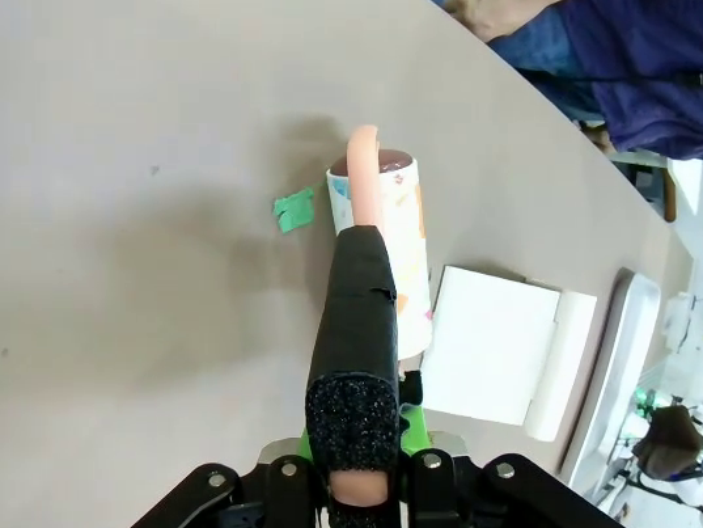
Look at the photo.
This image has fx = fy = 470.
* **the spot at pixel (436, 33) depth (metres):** 0.28
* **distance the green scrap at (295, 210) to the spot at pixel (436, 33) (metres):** 0.15
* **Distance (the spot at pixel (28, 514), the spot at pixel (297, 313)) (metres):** 0.17
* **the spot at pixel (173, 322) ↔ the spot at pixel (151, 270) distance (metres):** 0.03
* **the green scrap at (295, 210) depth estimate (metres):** 0.23
